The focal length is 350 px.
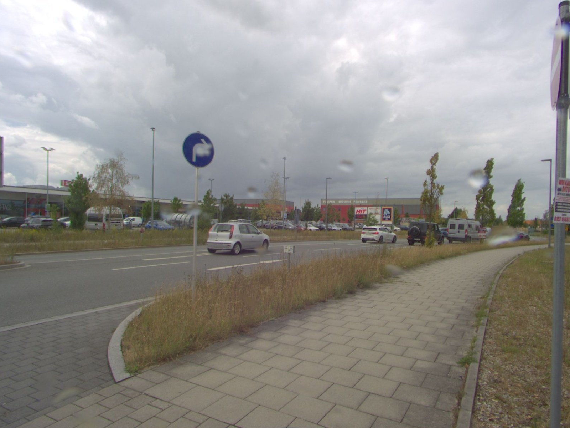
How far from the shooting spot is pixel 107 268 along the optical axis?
10.9 meters

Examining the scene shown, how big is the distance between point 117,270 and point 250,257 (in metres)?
6.10

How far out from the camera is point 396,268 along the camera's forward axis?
1161cm

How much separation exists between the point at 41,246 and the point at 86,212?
15.4 meters

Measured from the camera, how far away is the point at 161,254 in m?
15.9

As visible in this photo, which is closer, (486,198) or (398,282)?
(398,282)

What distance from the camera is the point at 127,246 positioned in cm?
1886

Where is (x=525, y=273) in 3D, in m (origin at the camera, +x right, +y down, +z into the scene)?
(7.86, 1.85, 11.36)

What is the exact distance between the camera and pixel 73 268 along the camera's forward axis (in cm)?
1047

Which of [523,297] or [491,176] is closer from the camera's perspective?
[523,297]

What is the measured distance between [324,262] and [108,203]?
1942 cm

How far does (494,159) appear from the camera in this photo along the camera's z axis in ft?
96.0

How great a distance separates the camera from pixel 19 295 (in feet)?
23.1

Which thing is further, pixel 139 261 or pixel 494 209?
pixel 494 209

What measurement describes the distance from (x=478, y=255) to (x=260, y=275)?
50.9ft

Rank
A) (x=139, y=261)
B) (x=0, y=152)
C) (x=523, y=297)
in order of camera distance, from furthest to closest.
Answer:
(x=0, y=152) → (x=139, y=261) → (x=523, y=297)

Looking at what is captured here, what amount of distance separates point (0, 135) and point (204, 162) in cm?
1378

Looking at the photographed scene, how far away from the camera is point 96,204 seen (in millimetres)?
24928

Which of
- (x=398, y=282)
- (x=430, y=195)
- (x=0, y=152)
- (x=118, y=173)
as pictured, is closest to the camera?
(x=398, y=282)

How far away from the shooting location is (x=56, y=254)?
15.1 m

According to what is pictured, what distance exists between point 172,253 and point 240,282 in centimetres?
867

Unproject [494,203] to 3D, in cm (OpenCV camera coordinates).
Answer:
(1757, -84, 2920)

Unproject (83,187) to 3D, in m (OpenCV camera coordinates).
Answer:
(-17.09, -2.18, 29.89)
